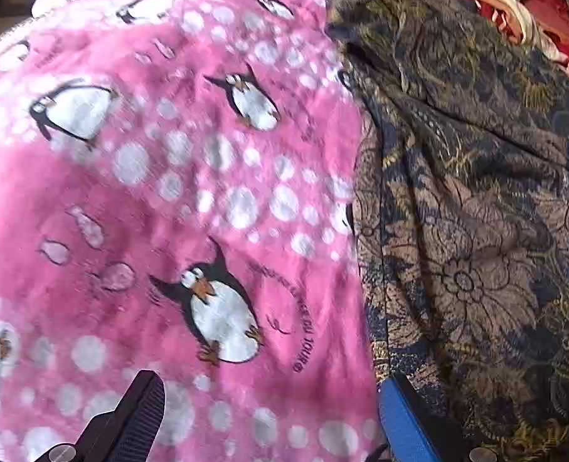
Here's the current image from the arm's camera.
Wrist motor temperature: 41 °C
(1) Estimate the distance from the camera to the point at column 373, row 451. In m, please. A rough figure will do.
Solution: 0.15 m.
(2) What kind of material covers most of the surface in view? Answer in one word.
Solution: Fabric
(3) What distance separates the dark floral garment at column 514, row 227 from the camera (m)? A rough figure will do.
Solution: 0.24 m.
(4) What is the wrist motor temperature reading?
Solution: 41 °C
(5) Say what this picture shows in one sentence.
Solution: The picture shows a pink penguin-print cloth lying next to a dark floral cloth, with gripper fingers at the bottom of the view.
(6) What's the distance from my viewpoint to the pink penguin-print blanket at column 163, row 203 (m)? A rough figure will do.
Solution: 0.18 m.
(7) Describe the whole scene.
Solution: A pink cloth printed with cartoon penguins, fish and pale dots is spread out on the left. A dark cloth with a brownish floral pattern lies on the right, and some red and cream fabric shows in the top right corner. Two gripper fingers are visible at the bottom edge.
